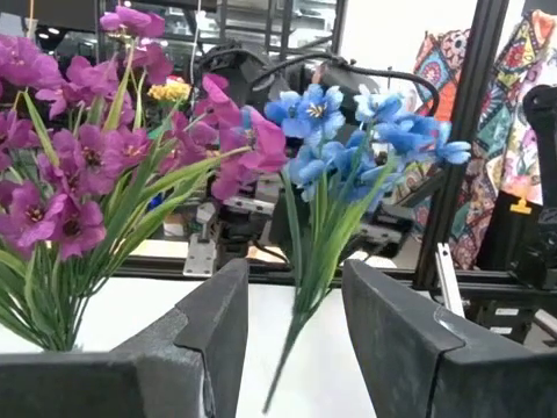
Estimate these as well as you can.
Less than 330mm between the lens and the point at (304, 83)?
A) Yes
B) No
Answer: B) No
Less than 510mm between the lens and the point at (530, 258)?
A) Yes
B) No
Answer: B) No
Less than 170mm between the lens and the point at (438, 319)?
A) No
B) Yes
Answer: B) Yes
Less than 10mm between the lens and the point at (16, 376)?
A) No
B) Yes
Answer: A) No
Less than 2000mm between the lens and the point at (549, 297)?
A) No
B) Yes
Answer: B) Yes
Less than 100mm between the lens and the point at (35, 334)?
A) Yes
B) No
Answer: B) No
